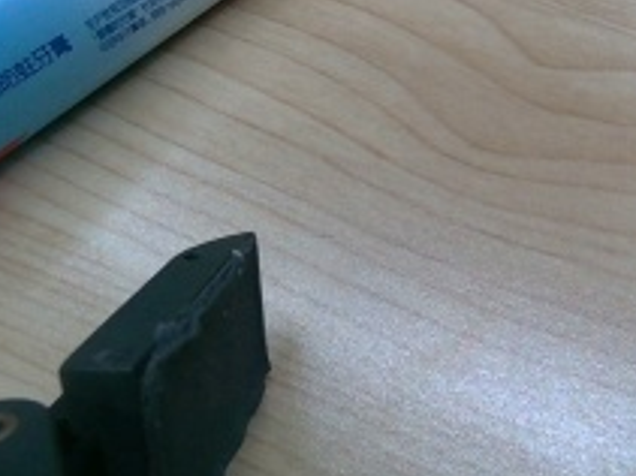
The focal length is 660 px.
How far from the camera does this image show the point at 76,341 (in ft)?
0.388

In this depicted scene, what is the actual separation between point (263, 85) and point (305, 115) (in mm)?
12

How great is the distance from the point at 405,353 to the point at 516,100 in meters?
0.057

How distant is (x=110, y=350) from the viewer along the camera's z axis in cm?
6.7

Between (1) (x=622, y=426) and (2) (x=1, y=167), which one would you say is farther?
(2) (x=1, y=167)

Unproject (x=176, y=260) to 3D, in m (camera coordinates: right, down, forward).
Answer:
(-0.017, 0.003, 0.087)

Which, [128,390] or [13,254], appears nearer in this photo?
[128,390]

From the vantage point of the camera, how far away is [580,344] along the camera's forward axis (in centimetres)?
10.2

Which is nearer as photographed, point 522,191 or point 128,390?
point 128,390

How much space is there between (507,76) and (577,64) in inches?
0.59

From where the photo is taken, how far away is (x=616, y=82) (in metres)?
0.125

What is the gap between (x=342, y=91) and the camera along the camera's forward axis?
13.5cm

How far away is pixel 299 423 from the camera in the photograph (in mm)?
105

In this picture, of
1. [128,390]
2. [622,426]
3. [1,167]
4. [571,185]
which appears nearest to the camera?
[128,390]

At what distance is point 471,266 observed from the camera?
0.111 metres

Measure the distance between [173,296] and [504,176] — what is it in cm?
6.8

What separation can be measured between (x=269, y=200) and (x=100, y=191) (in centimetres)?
3.2

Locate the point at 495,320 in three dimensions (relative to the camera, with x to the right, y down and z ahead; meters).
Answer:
(0.030, 0.014, 0.106)

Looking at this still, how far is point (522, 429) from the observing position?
0.319 ft

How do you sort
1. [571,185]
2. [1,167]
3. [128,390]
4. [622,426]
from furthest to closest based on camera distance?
[1,167], [571,185], [622,426], [128,390]

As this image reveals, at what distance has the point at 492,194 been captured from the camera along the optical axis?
0.385 feet

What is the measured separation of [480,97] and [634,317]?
5.3 cm

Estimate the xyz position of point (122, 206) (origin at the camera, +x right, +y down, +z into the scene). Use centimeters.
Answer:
(-3.5, -0.6, 13.0)
